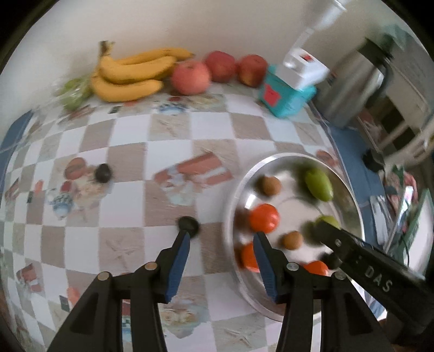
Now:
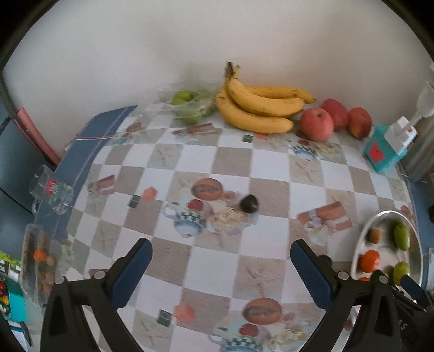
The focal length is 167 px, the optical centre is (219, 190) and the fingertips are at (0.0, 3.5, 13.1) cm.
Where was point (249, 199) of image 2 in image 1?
[102, 169]
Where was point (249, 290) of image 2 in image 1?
[113, 265]
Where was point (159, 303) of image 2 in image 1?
[57, 289]
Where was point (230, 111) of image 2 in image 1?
[99, 87]
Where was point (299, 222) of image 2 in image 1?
[156, 182]
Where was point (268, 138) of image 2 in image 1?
[136, 104]
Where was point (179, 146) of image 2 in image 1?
[60, 134]
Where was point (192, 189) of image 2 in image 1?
[64, 172]
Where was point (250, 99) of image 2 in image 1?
[115, 70]
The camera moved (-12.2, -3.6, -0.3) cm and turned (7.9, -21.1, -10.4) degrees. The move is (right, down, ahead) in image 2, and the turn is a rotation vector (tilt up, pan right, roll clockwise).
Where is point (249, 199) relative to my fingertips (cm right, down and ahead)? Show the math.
Match in image 1: (102, 169)
Lens distortion: too large to triangulate
Depth by eye ≈ 23.4 cm
Right of the camera = (x - centre x) * depth / focal length = (249 - 219) * 23.4 / 167 = 4.2 cm
Down from the camera = (y - centre y) * depth / focal length = (199 - 190) * 23.4 / 167 = 1.3 cm
From the fingertips = (right, down, depth) - fingertips = (4.2, 1.3, 23.4) - (0.0, 3.5, 13.1) = (4.2, -2.2, 10.3) cm
Between the fingers? no
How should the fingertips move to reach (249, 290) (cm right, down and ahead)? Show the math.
Match in image 1: (113, 265)
Lens distortion: too large to triangulate
Depth by eye ≈ 18.9 cm
Right of the camera ≈ 3.9 cm
Down from the camera ≈ 13.2 cm
From the fingertips = (right, down, depth) - fingertips = (3.9, 13.2, 18.9) - (0.0, 3.5, 13.1) = (3.9, 9.7, 5.8) cm
Between the fingers? no
